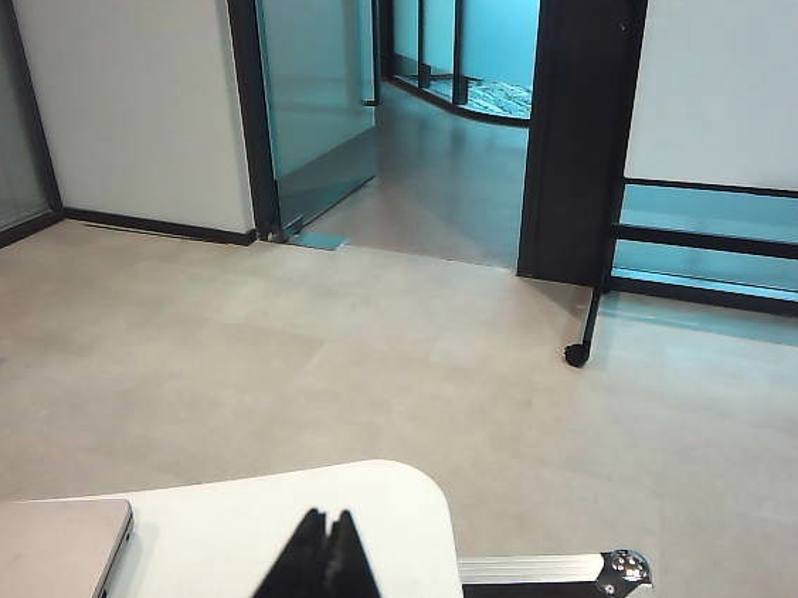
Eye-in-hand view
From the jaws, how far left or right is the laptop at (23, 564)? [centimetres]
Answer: Left 20.0 cm
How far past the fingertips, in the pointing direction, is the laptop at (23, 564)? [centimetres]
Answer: About 15.9 cm
